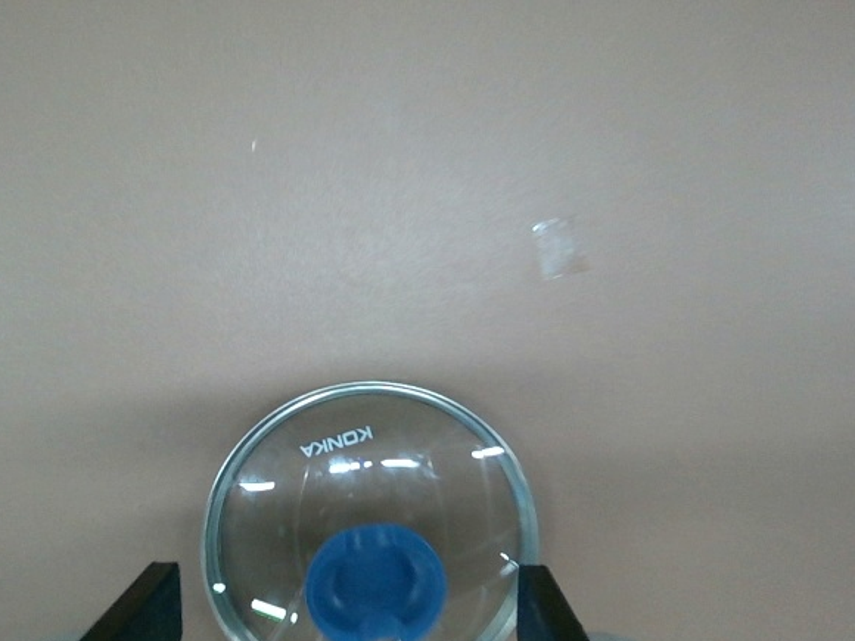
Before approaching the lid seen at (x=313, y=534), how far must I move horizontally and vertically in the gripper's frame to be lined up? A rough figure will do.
Shift 29 mm left and 41 mm down.
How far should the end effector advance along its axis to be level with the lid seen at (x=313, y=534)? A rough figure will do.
Something like 131 mm.
